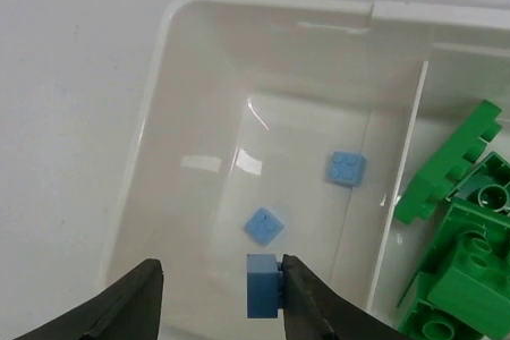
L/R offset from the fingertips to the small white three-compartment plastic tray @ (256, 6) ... 14 mm right
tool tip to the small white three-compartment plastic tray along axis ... 98 mm
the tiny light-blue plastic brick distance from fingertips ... 16 mm
